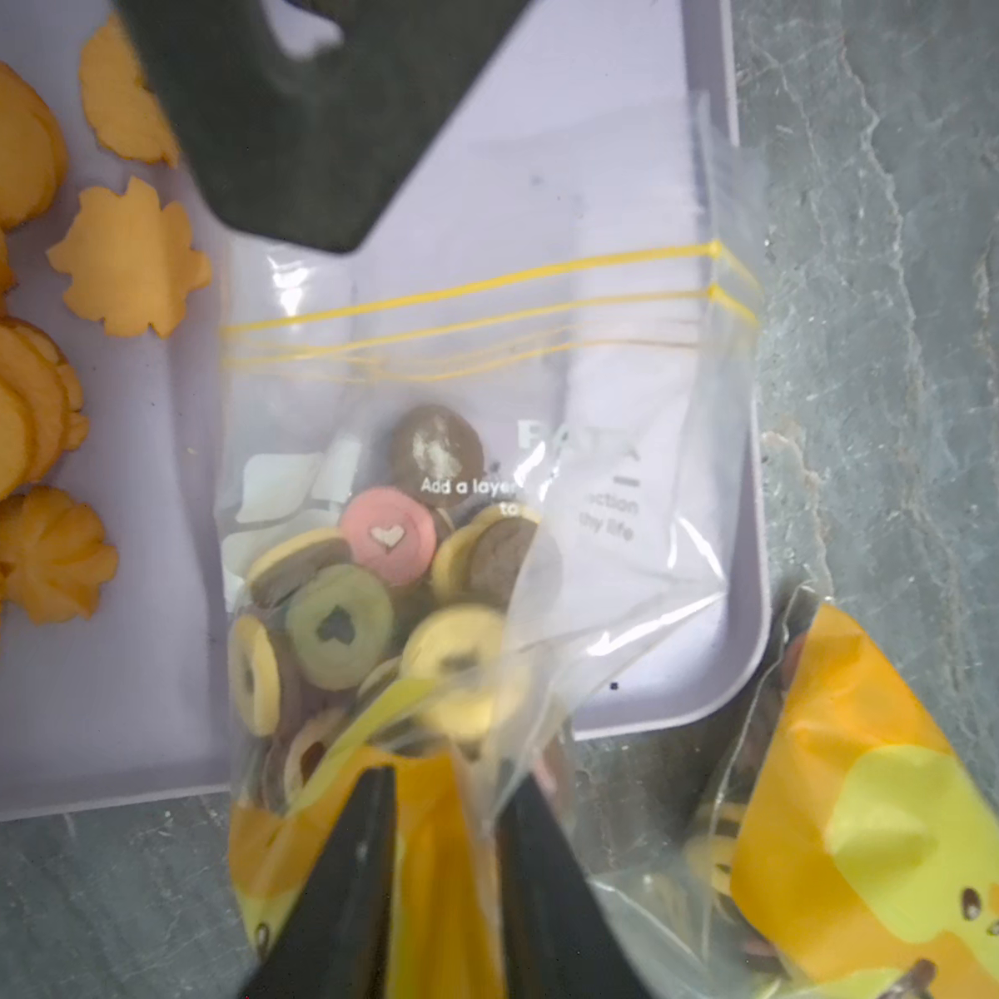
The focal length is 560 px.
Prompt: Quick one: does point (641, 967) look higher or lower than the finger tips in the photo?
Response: In the photo, point (641, 967) appears lower than the finger tips.

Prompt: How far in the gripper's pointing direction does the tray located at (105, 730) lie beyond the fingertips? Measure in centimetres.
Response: That'd be 7.8 cm.

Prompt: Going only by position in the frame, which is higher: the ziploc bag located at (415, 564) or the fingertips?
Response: In the frame, the ziploc bag located at (415, 564) appears higher than the fingertips.

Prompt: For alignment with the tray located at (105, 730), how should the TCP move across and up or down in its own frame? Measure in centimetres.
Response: It's 12.1 cm to the left and 7.6 cm down in the gripper's frame.

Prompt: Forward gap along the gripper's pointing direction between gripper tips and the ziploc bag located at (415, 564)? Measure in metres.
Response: The ziploc bag located at (415, 564): 0.066 m.

